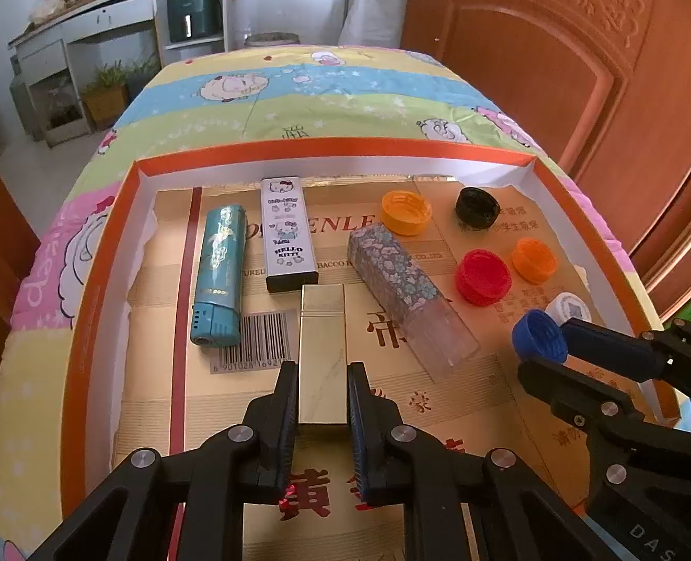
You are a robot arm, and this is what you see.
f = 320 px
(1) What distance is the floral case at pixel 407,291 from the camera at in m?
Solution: The depth of the floral case at pixel 407,291 is 0.139 m.
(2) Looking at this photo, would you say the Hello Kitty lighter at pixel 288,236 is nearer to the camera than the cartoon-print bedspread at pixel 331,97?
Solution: yes
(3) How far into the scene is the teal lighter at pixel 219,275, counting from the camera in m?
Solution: Looking through the camera, the teal lighter at pixel 219,275 is about 0.143 m away.
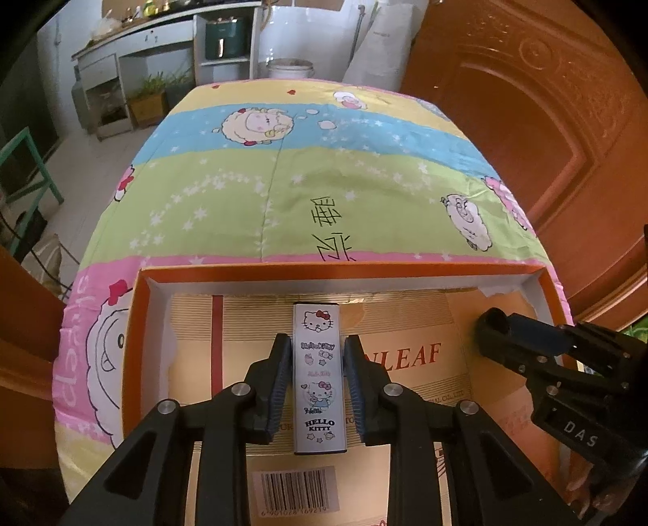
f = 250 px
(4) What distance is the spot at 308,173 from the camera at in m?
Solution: The depth of the spot at 308,173 is 0.206 m.
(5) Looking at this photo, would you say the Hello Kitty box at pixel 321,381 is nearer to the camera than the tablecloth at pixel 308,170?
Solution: yes
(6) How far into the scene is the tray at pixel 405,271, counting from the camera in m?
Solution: Looking through the camera, the tray at pixel 405,271 is about 0.135 m away.
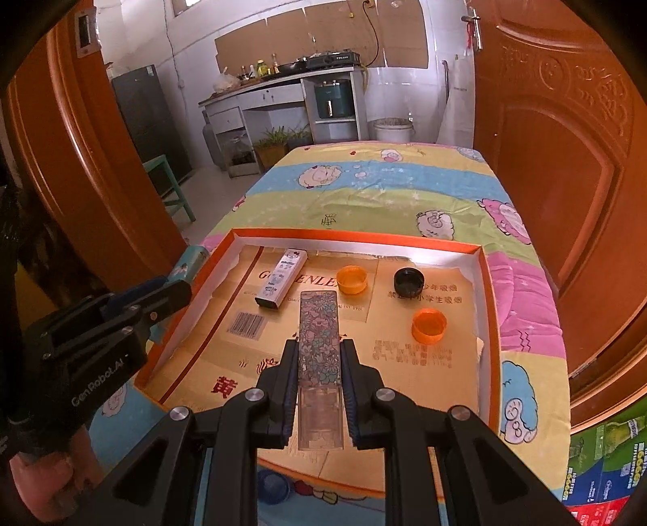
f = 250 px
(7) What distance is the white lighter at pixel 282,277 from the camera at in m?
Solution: The depth of the white lighter at pixel 282,277 is 0.259 m.
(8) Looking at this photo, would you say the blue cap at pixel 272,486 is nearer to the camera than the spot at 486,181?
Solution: yes
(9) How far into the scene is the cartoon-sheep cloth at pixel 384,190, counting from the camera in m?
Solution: Looking through the camera, the cartoon-sheep cloth at pixel 384,190 is about 0.371 m away.
